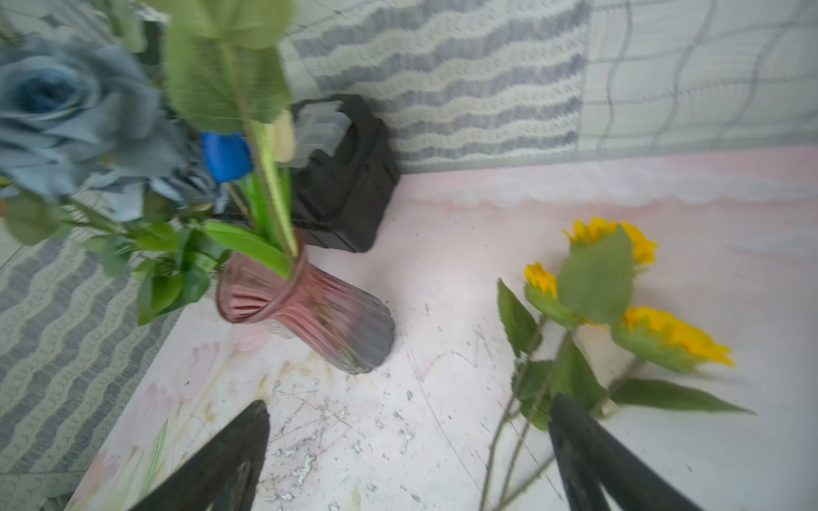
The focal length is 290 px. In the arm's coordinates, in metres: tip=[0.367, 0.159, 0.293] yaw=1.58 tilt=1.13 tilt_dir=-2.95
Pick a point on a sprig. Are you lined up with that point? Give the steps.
Sprig: at (677, 337)
Spot straight below the gripper: (500, 456)
Error right in the image ≈ 0.168 m
Error up in the image ≈ 0.074 m
Image right, in the arm's axes = (cos(yaw), sin(yaw)) = (cos(1.58), sin(1.58)) = (-0.009, 1.000)
Image up, in the arm's axes = (-sin(yaw), cos(yaw)) = (-1.000, -0.009)
Move = error right * image right + error up * image up = 0.168 * (-0.009, 1.000) + 0.074 * (-1.000, -0.009) = (-0.076, 0.167) m
New position = tip + move = (0.367, 0.159) + (-0.076, 0.167) = (0.291, 0.326) m
Length of the move = sqrt((-0.076)^2 + 0.167^2) = 0.183 m
Lined up (within 0.02 m)? 0.183 >= 0.02, so no
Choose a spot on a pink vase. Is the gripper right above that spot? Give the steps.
Pink vase: at (310, 319)
Spot straight below the gripper: (500, 456)
Error right in the image ≈ -0.157 m
Error up in the image ≈ 0.107 m
Image right, in the arm's axes = (cos(yaw), sin(yaw)) = (cos(1.58), sin(1.58)) = (-0.009, 1.000)
Image up, in the arm's axes = (-sin(yaw), cos(yaw)) = (-1.000, -0.009)
Move = error right * image right + error up * image up = -0.157 * (-0.009, 1.000) + 0.107 * (-1.000, -0.009) = (-0.106, -0.158) m
New position = tip + move = (0.367, 0.159) + (-0.106, -0.158) = (0.261, 0.001) m
Length of the move = sqrt((-0.106)^2 + (-0.158)^2) = 0.190 m
Lined up (within 0.02 m)? 0.190 >= 0.02, so no
